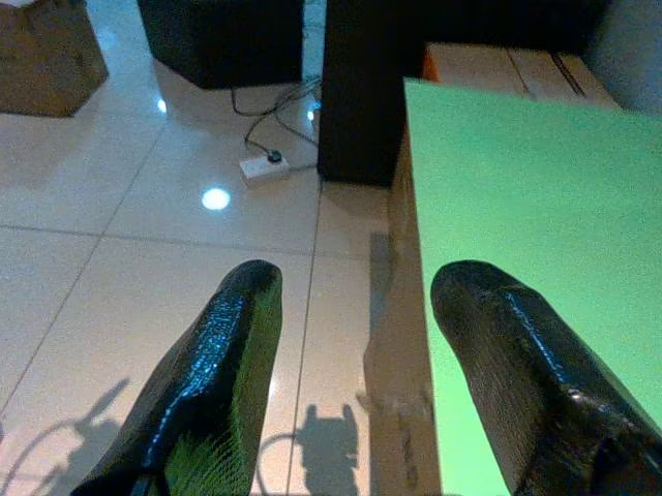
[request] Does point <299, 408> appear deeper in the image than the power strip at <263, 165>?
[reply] no
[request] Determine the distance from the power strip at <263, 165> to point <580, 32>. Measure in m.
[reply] 0.757
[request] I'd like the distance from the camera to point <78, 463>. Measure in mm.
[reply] 701
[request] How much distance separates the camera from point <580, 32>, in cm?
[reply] 80.1
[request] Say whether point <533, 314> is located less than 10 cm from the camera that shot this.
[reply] yes
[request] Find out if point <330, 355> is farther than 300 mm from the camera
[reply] yes
